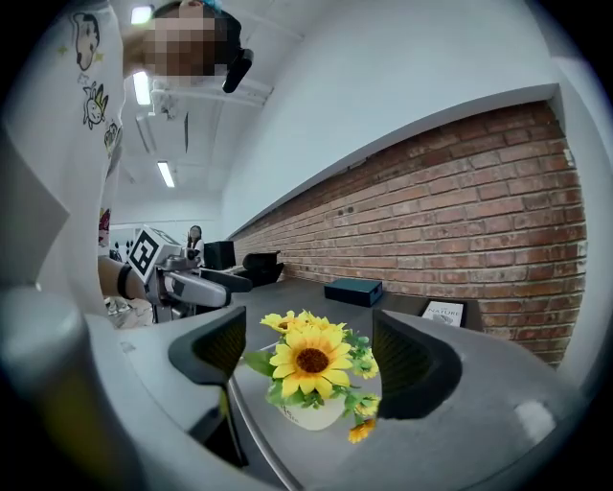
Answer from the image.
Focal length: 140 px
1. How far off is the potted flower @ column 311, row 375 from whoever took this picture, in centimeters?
Around 11.4 cm
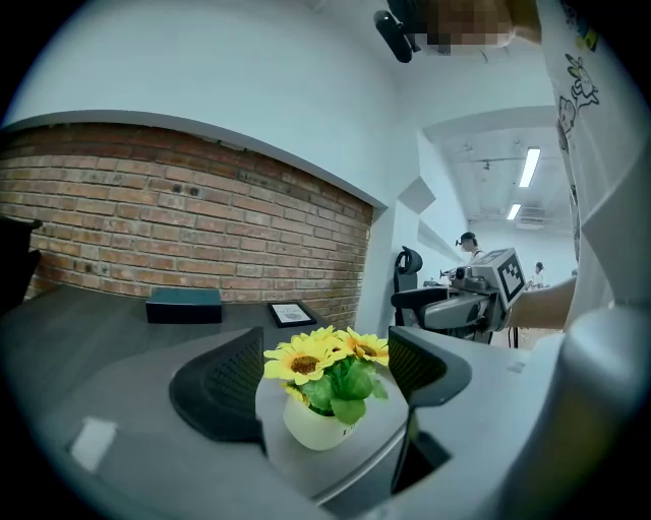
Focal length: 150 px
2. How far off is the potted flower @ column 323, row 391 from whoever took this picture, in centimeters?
Around 14.8 cm
